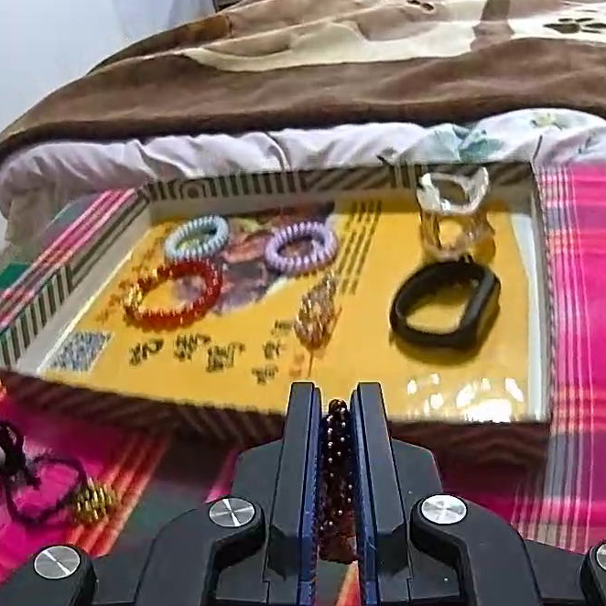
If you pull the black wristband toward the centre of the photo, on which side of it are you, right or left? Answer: Left.
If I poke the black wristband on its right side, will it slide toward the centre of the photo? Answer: Yes.
